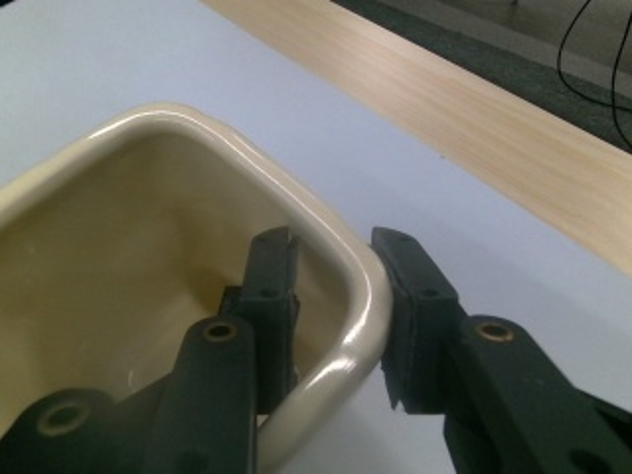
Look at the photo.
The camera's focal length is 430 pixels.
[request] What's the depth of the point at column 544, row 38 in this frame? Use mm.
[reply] Close to 1350 mm.
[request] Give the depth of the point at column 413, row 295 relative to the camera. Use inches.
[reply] It's roughly 2.9 in from the lens.
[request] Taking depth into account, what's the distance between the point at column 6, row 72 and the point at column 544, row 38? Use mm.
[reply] The distance is about 1474 mm.
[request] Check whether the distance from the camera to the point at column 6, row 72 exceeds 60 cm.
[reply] no
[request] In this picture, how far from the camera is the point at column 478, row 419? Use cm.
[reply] It's roughly 6.3 cm from the lens.
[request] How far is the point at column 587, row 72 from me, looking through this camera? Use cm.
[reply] About 125.2 cm from the camera.
